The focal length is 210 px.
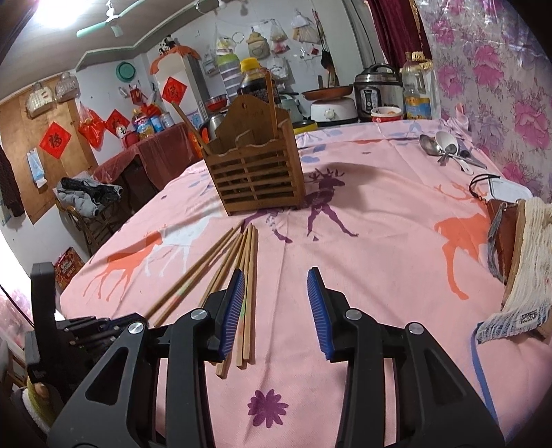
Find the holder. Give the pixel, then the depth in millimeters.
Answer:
(257, 175), 328 millimeters

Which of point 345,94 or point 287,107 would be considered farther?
point 287,107

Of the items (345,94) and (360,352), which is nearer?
(360,352)

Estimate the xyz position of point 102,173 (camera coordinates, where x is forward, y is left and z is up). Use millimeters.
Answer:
(1568, 1747, 473)

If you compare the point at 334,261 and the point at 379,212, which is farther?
the point at 379,212

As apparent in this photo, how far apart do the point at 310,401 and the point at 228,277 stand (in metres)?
0.174

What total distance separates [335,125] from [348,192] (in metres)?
0.642

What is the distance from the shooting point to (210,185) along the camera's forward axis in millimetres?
553

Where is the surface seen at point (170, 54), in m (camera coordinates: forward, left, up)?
(1.743, 1.285, 2.019)

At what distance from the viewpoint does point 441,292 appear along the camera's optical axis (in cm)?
14.6

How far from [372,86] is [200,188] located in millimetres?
799

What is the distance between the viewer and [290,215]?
0.323 meters

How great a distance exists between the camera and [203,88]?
2212mm

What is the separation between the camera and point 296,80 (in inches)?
81.45

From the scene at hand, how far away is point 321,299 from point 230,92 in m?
2.422

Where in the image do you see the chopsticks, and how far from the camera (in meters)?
(253, 275), 0.243 meters

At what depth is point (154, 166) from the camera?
1616 millimetres

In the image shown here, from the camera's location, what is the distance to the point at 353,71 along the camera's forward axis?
1703 millimetres

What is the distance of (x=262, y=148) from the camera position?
0.297 m
